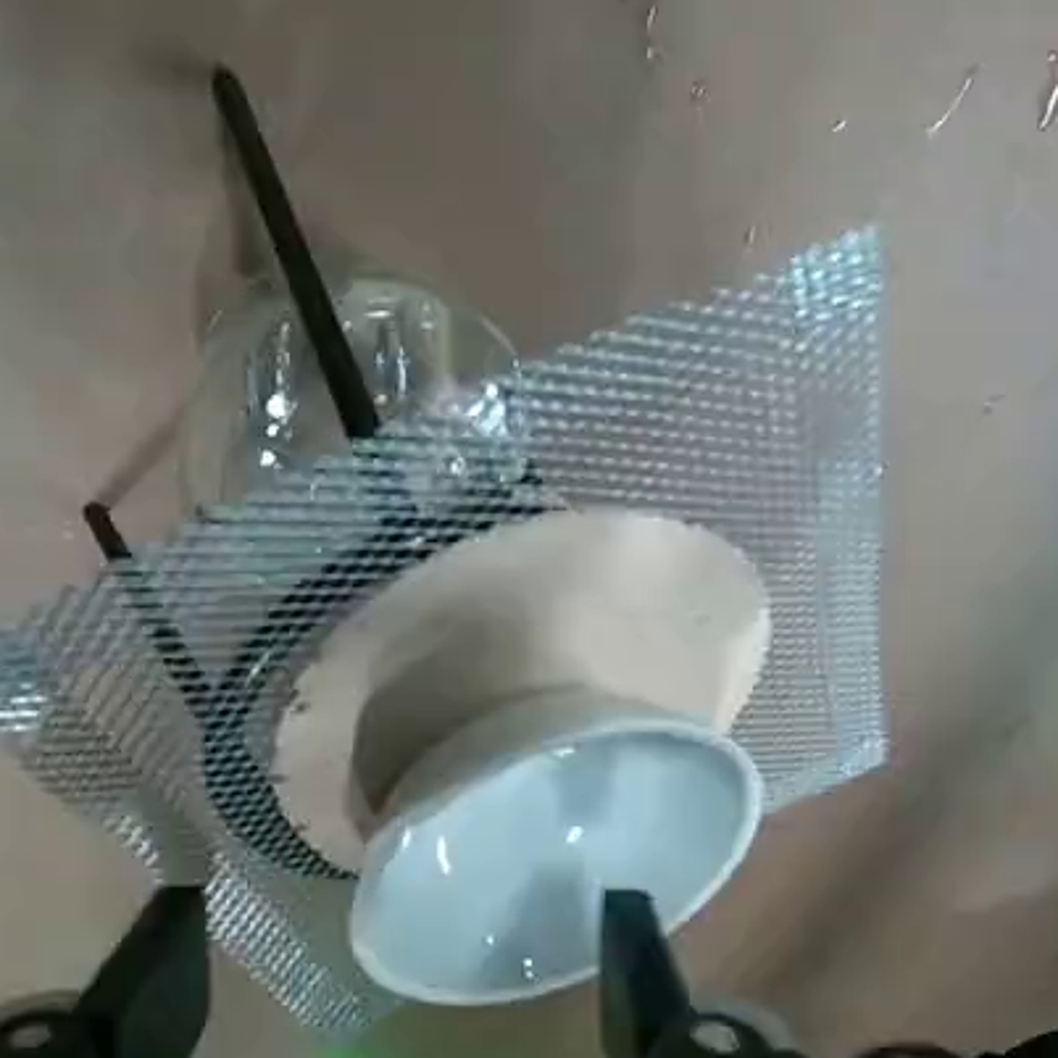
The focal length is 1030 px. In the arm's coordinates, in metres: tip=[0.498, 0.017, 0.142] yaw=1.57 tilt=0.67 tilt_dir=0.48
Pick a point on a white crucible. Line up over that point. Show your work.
White crucible: at (538, 825)
Spot straight below the gripper: (408, 929)
Error right in the picture: about 0.022 m
Error up in the picture: about 0.016 m
Picture right, in the arm's axes = (cos(yaw), sin(yaw)) = (cos(1.57), sin(1.57)) = (0.001, 1.000)
Picture up, in the arm's axes = (-sin(yaw), cos(yaw)) = (-1.000, 0.001)
Move = error right * picture right + error up * picture up = 0.022 * (0.001, 1.000) + 0.016 * (-1.000, 0.001) = (-0.016, 0.022) m
Goal = tip + move = (0.498, 0.017) + (-0.016, 0.022) = (0.482, 0.039) m
Distance to move = sqrt((-0.016)^2 + 0.022^2) = 0.027 m
Lined up before the move (within 0.02 m)? 0.027 >= 0.02, so no
